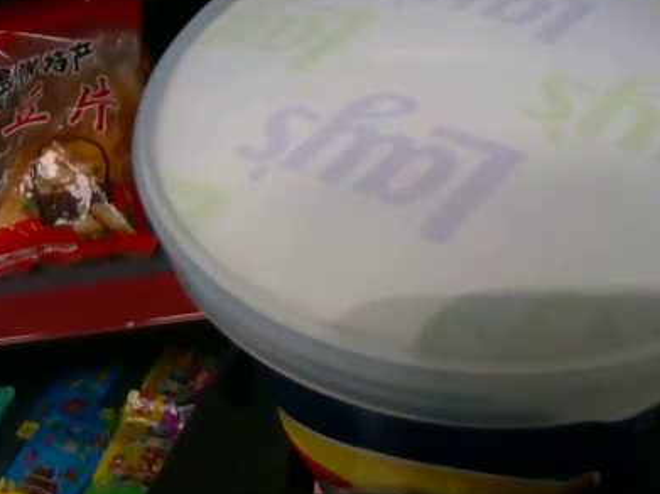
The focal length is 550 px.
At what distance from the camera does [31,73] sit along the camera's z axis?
1.582ft

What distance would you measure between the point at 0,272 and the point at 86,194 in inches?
3.88

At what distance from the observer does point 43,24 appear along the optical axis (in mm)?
497

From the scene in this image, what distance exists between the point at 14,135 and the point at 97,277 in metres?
0.14

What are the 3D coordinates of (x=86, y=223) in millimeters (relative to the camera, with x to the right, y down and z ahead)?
(-176, -17, 424)

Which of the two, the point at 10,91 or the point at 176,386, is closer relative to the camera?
the point at 10,91

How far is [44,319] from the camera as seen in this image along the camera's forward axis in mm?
428

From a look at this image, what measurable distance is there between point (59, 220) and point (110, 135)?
0.246 ft

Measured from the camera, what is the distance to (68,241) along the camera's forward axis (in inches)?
16.99

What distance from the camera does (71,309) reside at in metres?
0.42

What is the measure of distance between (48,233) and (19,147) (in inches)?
2.97

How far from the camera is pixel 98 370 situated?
0.89 meters

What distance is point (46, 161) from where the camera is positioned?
0.44m

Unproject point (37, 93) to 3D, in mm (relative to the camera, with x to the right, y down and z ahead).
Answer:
(-230, -123, 467)

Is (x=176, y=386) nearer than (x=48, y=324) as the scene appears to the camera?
No

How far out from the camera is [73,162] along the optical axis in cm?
43.5

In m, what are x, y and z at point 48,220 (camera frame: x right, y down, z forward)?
(-0.207, -0.020, 0.432)

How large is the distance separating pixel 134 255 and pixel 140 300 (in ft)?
0.12

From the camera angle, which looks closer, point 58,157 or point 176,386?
point 58,157

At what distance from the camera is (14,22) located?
50.4 centimetres

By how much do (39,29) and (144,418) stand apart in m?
0.52
